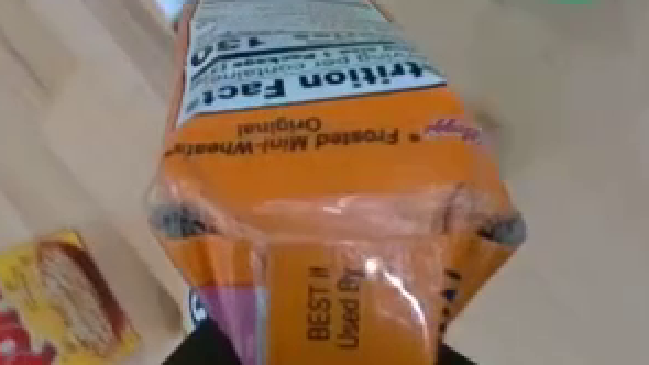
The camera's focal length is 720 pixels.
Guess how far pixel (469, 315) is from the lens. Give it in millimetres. 294 millimetres
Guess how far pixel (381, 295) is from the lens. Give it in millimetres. 66 millimetres
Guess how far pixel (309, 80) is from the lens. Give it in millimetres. 84 millimetres
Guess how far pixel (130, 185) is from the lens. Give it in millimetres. 345 millimetres
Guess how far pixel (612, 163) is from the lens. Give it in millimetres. 266 millimetres
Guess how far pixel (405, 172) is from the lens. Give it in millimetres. 69 millimetres
